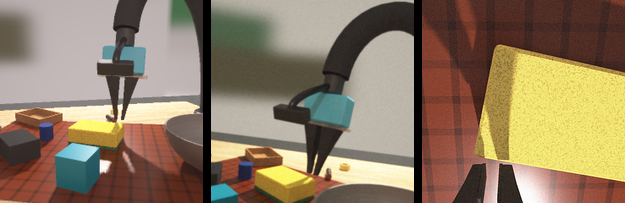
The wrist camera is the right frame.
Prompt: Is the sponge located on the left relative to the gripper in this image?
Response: Nope.

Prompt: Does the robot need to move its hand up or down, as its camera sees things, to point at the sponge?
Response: Up.

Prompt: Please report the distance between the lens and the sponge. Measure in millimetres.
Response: 124 millimeters.

